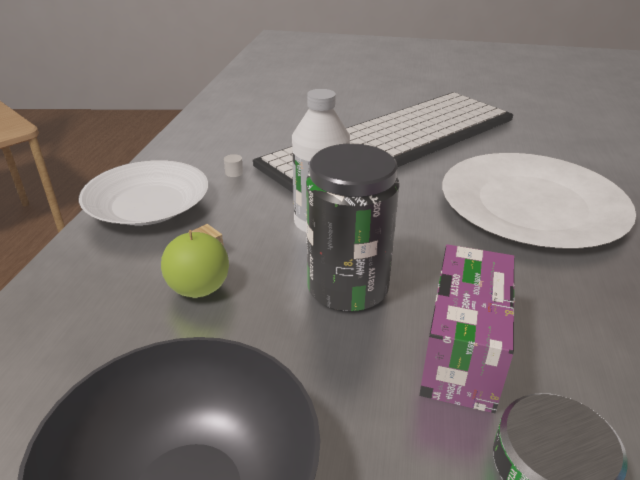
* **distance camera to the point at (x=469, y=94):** 103cm
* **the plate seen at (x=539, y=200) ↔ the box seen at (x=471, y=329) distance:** 35cm
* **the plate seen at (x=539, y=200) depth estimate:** 71cm
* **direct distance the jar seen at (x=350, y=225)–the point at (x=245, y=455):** 20cm
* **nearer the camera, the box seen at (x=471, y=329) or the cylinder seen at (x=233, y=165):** the box
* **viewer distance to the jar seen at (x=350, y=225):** 48cm
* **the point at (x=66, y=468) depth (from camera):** 37cm
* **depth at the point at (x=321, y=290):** 53cm
